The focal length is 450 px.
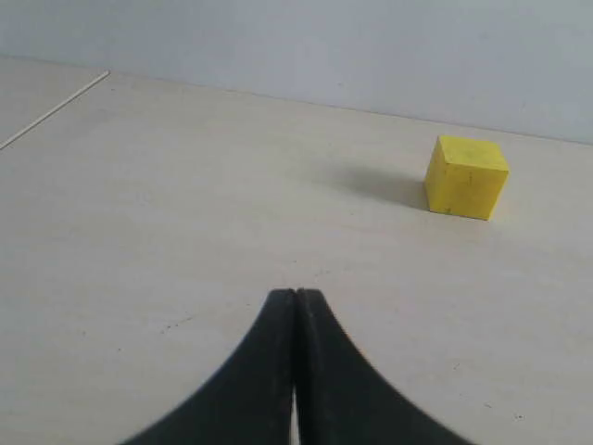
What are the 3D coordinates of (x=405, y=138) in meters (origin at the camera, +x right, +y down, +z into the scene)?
(0.149, -0.085, 0.616)

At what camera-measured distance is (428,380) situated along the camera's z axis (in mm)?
308

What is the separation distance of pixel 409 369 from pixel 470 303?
0.09m

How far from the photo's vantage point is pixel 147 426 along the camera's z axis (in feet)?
0.87

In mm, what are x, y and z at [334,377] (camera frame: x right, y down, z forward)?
(7, 29, 76)

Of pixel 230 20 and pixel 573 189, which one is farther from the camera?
pixel 230 20

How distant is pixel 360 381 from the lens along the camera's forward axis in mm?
76

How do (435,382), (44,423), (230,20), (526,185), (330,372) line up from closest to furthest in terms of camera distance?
(330,372), (44,423), (435,382), (526,185), (230,20)

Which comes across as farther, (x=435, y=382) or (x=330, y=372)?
(x=435, y=382)

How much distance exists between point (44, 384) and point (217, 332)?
0.356ft

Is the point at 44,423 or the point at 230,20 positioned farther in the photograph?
the point at 230,20

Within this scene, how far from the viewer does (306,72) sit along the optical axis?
66.0cm

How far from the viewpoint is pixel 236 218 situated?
1.419ft

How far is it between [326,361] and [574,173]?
615mm

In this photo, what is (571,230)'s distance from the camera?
476mm

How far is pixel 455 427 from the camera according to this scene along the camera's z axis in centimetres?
28.3

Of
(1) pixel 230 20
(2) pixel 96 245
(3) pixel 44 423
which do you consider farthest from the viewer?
(1) pixel 230 20

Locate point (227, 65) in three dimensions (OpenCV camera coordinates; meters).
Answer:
(-0.098, -0.200, 0.669)

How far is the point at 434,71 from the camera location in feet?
2.09

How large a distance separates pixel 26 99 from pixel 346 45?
427 millimetres

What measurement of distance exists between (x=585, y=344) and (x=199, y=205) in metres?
0.34

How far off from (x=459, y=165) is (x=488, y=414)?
228mm

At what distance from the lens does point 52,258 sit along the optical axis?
1.205 feet
